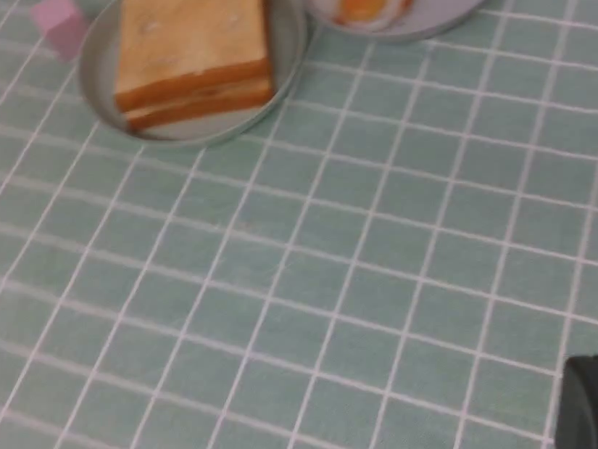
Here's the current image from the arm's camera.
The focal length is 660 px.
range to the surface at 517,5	53.5 cm
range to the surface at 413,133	49.9 cm
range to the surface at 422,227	46.0 cm
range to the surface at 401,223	46.5 cm
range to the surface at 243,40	50.4 cm
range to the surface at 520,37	52.0 cm
